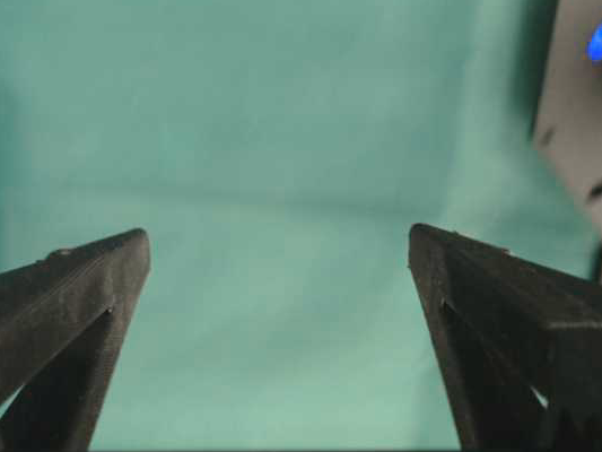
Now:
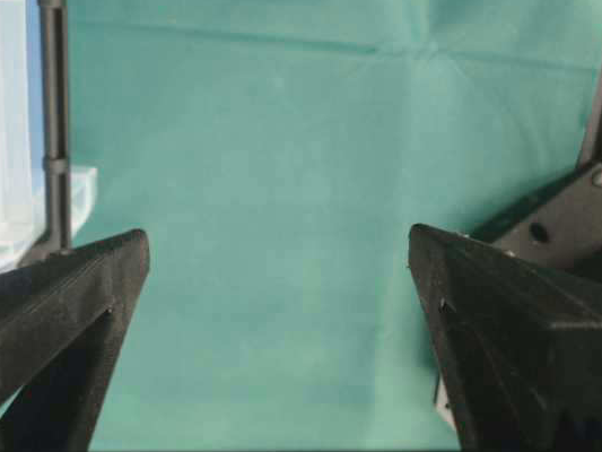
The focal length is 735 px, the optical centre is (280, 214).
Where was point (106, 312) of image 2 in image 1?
on the gripper
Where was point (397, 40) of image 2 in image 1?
out of view
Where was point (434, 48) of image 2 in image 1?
out of view
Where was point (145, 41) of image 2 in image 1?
out of view
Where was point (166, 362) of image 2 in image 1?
[228, 93]
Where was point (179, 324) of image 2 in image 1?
[243, 46]
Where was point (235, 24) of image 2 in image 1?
out of view
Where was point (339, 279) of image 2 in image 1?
out of view
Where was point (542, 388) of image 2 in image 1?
on the gripper
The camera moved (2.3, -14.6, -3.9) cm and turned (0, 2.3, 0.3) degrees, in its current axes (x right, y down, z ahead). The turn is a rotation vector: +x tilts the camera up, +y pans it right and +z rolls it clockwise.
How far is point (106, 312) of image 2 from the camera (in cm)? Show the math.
Same point in image 1: it moves with the camera, so can't triangulate
Estimated depth ~ 13.6 cm
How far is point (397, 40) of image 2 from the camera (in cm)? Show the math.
Same point in image 1: out of view, so can't triangulate
Estimated depth ~ 35.7 cm
